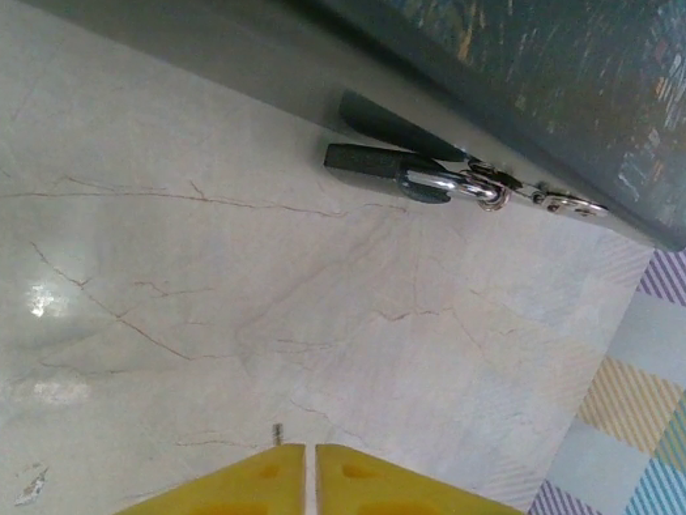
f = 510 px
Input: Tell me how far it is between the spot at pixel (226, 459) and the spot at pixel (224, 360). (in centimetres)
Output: 4.5
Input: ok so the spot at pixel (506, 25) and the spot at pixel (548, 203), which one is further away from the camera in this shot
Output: spot at pixel (548, 203)
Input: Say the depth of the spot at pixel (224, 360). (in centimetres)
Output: 16.7
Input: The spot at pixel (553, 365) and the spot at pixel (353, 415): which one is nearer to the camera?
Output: spot at pixel (353, 415)
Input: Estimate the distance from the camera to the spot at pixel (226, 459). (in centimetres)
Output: 18.5
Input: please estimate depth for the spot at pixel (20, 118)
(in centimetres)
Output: 10.2
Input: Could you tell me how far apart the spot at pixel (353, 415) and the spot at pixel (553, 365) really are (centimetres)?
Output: 28.2
